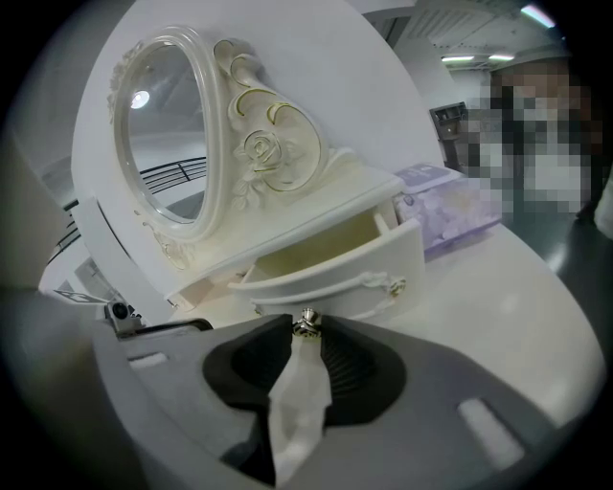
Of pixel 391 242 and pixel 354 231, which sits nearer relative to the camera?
pixel 391 242

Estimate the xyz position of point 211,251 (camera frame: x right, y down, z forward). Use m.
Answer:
(-0.274, 0.019, 0.363)

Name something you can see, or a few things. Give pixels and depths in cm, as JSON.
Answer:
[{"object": "open drawer", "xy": [335, 278], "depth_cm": 9.6}]

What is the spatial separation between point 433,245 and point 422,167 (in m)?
0.115

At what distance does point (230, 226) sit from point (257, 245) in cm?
20.9

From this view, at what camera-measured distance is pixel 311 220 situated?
0.113 metres

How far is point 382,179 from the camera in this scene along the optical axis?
0.103 metres

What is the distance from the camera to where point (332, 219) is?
0.347ft

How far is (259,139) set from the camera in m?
0.180

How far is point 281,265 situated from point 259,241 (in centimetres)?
4.3

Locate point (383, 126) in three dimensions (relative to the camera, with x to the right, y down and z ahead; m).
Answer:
(0.119, -0.187, 0.175)

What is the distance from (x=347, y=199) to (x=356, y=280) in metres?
0.060

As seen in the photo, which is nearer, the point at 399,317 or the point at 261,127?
the point at 399,317

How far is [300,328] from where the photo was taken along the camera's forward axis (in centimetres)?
10.0

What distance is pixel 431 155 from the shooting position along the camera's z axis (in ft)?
0.597

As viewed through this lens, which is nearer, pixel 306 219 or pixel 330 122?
pixel 306 219

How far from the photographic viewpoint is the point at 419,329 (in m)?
0.088

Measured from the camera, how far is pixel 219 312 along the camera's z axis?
0.280 m
